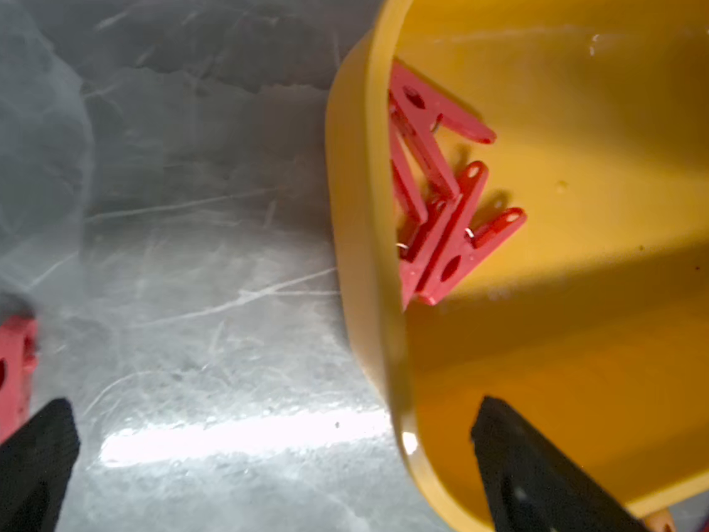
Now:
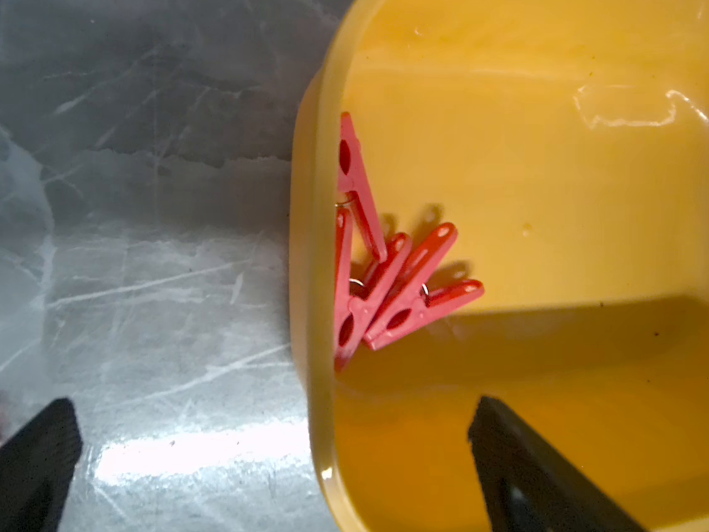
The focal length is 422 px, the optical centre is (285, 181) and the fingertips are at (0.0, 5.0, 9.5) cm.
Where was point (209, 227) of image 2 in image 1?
[244, 151]
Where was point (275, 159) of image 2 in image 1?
[310, 87]
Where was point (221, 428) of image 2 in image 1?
[253, 354]
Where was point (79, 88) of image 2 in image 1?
[121, 4]
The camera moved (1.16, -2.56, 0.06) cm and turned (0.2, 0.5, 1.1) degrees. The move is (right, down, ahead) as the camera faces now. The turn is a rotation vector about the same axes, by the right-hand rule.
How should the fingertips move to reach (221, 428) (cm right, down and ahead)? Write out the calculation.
In image 1: (253, 354)
Lens distortion: small
Without the rotation = (253, 354) rotated by (-0.2, -0.5, -1.1) degrees = (253, 356)
Shift in y = 356 - 428 = -72 px
Pixels from centre = 356 - 181 = 175 px
Depth = (focal length * move down - pixels from centre * move ahead) / shift = (422 * (-2.56) - 175 * 0.06) / (-72) = (-1080.32 - 10.5) / (-72) = -1090.82 / (-72) = 15.2 cm
Right of the camera ≈ -2.3 cm
Down from the camera ≈ 8.4 cm
From the fingertips = (right, down, depth) - fingertips = (-2.3, 8.4, 15.2) - (0.0, 5.0, 9.5) = (-2.3, 3.4, 5.7) cm
If I closed now, would that point be between the fingertips? no
